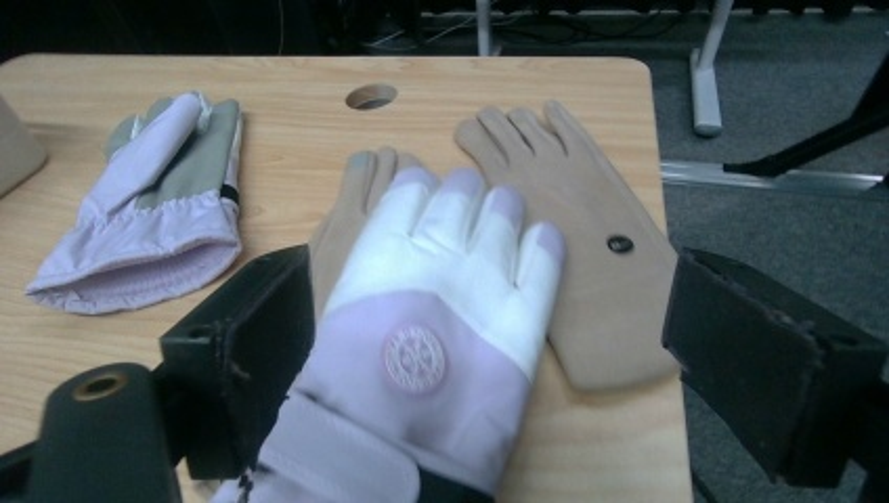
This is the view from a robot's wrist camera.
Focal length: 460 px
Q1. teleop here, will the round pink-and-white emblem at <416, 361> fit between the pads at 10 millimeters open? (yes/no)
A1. No

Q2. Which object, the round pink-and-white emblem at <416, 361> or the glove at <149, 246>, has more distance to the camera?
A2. glove

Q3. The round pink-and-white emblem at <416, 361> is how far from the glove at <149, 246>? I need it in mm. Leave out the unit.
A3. 189

